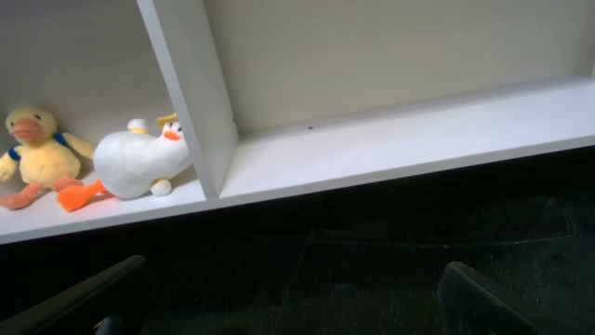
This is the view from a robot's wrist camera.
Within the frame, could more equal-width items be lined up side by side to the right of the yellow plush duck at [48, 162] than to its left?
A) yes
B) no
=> A) yes
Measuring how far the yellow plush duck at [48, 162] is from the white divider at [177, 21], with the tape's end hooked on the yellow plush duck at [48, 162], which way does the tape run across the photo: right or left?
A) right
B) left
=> A) right
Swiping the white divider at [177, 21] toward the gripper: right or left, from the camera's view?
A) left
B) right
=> B) right
